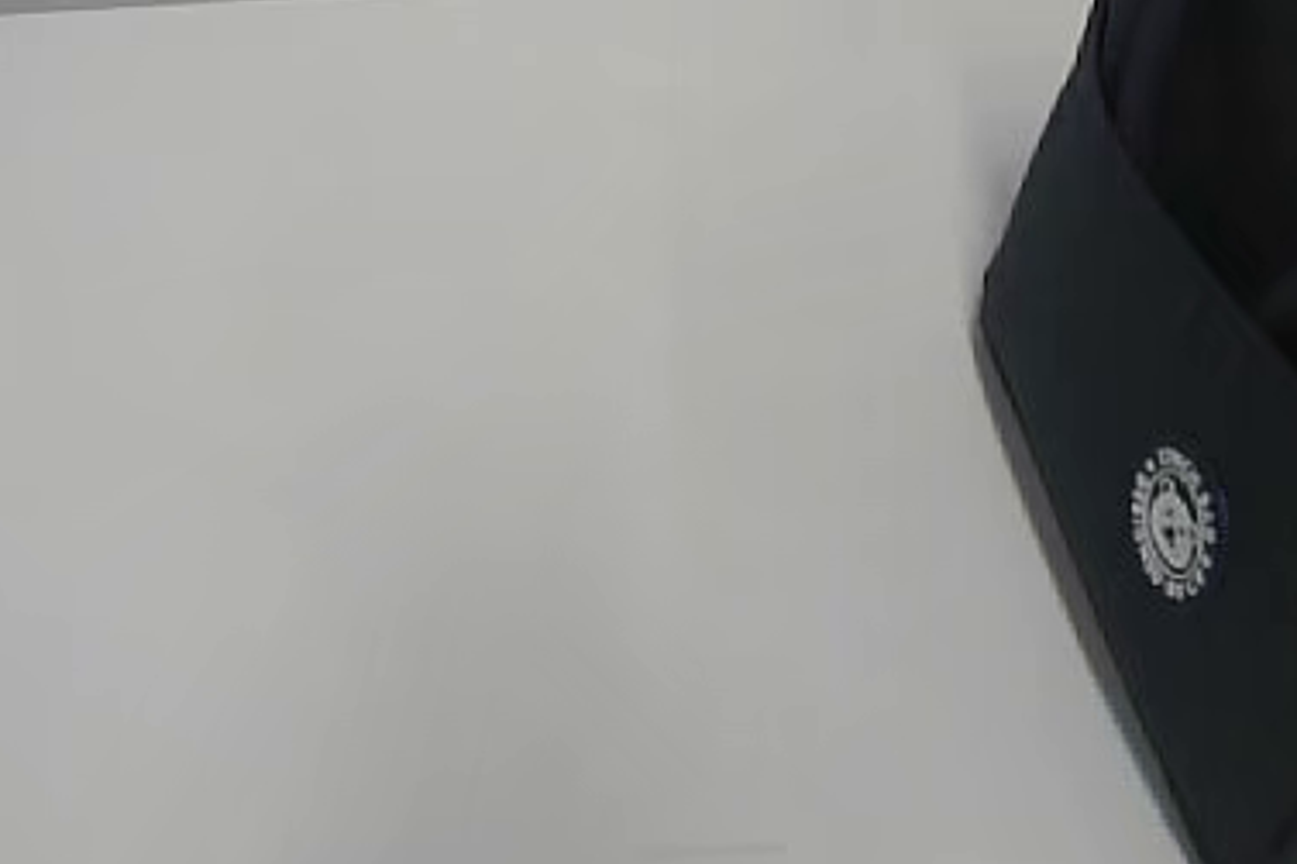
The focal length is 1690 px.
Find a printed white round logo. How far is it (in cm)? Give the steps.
Pixel: (1181, 531)
Edge pixels: (1174, 449), (1174, 600)
Apparent size = 600 - 449 = 151 px
Physical size: about 3.4 cm
Depth = focal length * physical size / apparent size = 1690 * 3.4 / 151 = 38.1 cm
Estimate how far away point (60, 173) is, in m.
0.603
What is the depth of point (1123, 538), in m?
0.410
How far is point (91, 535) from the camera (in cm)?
46.6
